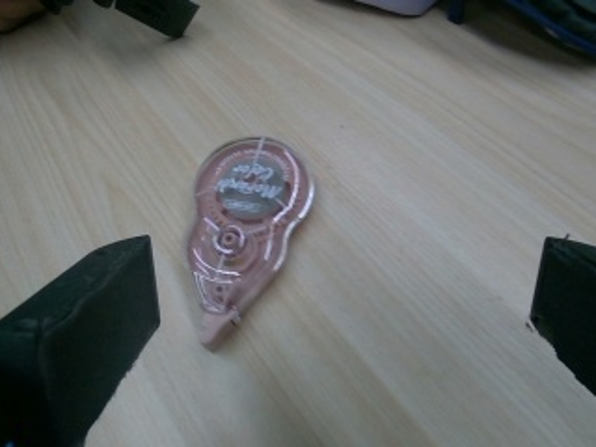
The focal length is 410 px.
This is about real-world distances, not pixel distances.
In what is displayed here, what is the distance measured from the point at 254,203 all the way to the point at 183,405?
8.1 cm

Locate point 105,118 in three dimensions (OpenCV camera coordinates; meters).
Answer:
(-0.101, -0.055, 0.215)

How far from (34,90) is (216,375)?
7.64 inches

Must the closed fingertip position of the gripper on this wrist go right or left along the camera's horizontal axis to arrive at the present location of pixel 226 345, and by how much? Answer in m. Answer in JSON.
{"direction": "left", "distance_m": 0.038}

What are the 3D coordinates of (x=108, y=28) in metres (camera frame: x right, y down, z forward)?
(-0.118, -0.121, 0.254)

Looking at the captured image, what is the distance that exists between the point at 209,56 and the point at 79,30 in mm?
90

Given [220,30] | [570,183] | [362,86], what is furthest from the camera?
[220,30]

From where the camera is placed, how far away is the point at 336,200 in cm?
18.1

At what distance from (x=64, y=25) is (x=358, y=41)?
18.6cm

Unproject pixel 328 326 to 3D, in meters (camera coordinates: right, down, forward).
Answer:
(0.012, 0.039, 0.152)

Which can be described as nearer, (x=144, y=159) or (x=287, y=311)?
(x=287, y=311)

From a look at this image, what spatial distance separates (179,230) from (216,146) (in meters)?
0.049

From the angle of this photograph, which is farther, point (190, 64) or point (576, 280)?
point (190, 64)

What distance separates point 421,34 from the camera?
233 millimetres

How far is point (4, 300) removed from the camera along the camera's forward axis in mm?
166

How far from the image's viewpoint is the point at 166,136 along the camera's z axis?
20.6 cm

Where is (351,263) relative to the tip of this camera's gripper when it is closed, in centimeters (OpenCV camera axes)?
(1.0, 1.0, 5.3)

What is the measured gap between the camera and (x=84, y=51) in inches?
9.62

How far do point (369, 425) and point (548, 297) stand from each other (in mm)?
78

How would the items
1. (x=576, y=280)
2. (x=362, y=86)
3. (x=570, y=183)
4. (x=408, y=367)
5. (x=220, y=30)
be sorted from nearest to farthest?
(x=576, y=280) < (x=408, y=367) < (x=570, y=183) < (x=362, y=86) < (x=220, y=30)

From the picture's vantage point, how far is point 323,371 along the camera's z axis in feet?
0.475

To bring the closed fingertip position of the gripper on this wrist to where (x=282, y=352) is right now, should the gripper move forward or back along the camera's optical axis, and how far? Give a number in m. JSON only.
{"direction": "forward", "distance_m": 0.037}

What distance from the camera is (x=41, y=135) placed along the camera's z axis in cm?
21.1

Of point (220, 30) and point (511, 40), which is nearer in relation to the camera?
point (511, 40)

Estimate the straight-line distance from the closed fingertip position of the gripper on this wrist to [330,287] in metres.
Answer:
0.052

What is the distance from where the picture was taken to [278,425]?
0.449ft

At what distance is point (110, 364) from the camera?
0.073 m
